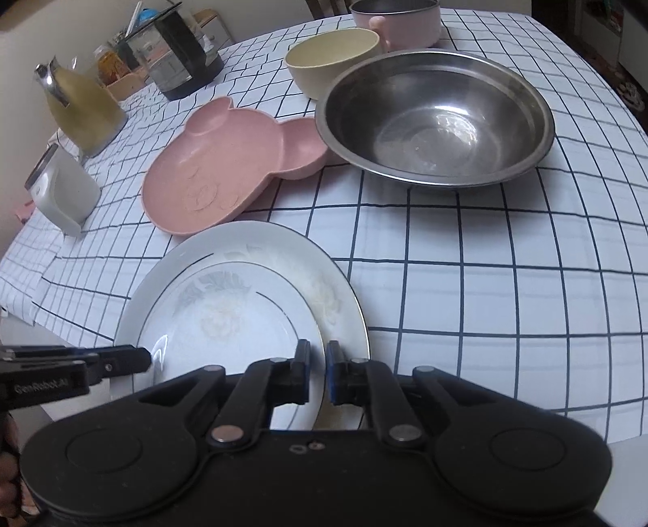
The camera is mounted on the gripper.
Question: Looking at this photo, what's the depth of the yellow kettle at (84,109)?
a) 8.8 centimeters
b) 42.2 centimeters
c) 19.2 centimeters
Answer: b

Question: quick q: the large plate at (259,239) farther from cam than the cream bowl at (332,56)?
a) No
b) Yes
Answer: a

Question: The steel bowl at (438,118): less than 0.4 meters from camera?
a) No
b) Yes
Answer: b

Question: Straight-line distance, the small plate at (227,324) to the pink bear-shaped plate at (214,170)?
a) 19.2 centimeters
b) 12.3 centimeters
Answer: a

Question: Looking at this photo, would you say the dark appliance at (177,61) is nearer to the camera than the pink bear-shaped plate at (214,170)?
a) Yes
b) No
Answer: b

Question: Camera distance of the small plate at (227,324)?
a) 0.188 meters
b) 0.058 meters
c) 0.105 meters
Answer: a

